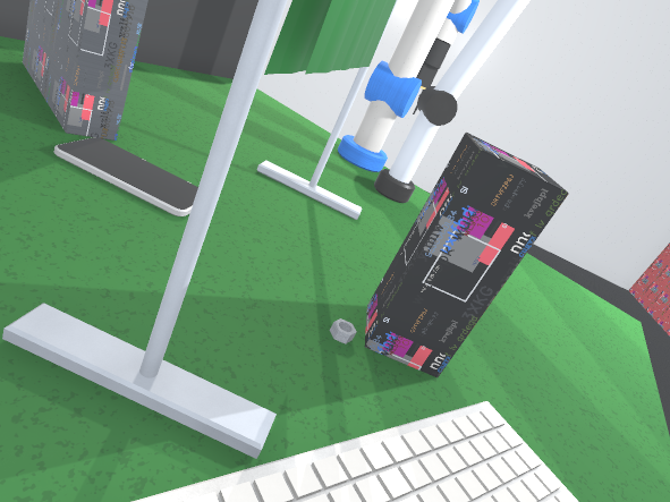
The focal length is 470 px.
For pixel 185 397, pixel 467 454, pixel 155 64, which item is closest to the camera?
pixel 185 397

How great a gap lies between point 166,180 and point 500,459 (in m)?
0.415

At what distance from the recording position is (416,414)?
36.4 centimetres

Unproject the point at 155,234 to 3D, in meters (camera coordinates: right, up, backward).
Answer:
(-0.163, 0.015, -0.426)

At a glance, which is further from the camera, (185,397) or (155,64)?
(155,64)

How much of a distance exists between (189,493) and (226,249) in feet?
0.858

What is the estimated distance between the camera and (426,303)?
1.269 feet

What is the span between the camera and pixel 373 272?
21.63 inches

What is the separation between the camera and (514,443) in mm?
355

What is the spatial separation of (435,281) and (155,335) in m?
0.218

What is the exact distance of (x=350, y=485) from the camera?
0.856 ft

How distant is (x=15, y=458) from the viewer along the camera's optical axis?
21.8cm

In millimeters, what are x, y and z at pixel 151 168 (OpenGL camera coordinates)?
(-202, 91, -517)

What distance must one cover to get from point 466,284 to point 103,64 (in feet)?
1.433

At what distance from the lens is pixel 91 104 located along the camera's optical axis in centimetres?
51.8

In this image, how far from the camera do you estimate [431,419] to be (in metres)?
0.343

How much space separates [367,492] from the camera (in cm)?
26.2

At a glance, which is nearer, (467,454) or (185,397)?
(185,397)

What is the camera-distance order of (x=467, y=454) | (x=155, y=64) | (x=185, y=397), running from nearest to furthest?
(x=185, y=397) → (x=467, y=454) → (x=155, y=64)

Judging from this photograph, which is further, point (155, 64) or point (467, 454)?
point (155, 64)

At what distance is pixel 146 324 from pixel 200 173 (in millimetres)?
295

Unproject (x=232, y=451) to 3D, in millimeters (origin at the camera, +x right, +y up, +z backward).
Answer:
(-59, -116, -268)

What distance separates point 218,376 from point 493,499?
198mm
